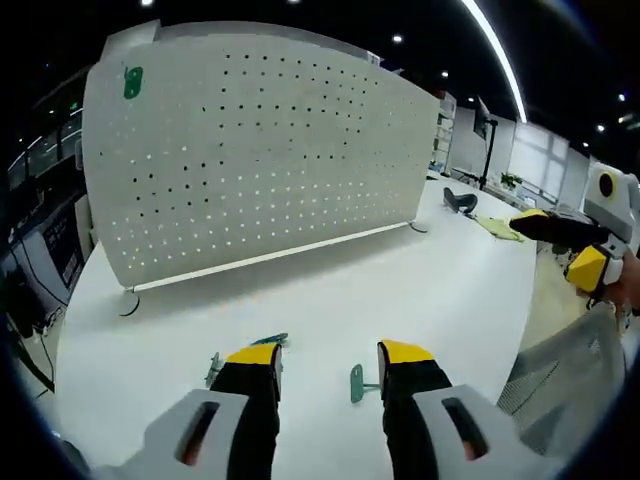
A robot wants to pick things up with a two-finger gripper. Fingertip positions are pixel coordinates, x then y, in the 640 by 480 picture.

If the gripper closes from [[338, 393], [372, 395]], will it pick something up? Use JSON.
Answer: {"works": true}

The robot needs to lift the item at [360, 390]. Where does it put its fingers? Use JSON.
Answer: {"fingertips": [[339, 385], [371, 385]]}

